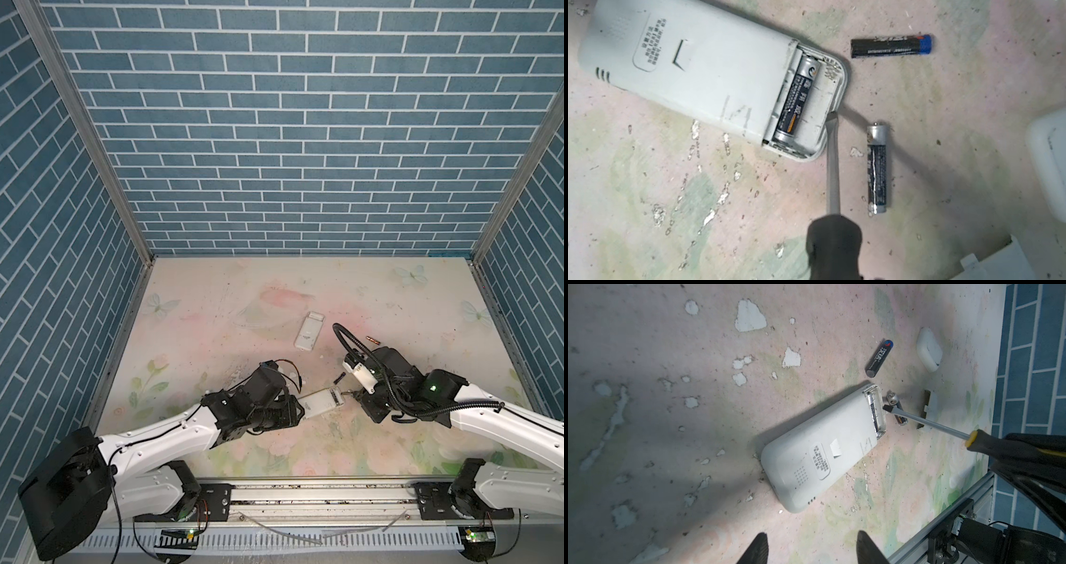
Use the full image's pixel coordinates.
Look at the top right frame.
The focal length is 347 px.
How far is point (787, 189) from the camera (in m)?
0.188
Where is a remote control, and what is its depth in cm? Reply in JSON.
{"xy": [696, 55], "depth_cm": 17.7}
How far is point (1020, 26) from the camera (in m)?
0.193
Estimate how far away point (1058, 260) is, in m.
0.184
